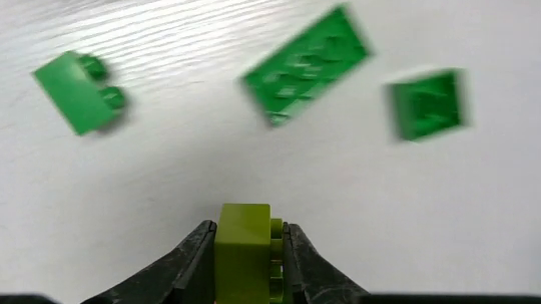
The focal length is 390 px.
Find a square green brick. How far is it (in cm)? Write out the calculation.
Pixel: (427, 102)
Edge pixels: (394, 114), (462, 96)
Size in pixels = √((462 - 394)² + (114 - 96)²) = 70 px
Physical size ≈ 3.6 cm
Distance from the camera = focal length · physical size / size in pixels = 390 · 3.6 / 70 = 20.1 cm
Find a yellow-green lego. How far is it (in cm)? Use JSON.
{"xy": [242, 239], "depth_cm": 13.1}
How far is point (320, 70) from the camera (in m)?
0.20
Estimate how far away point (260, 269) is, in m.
0.13
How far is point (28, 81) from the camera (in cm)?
18.9
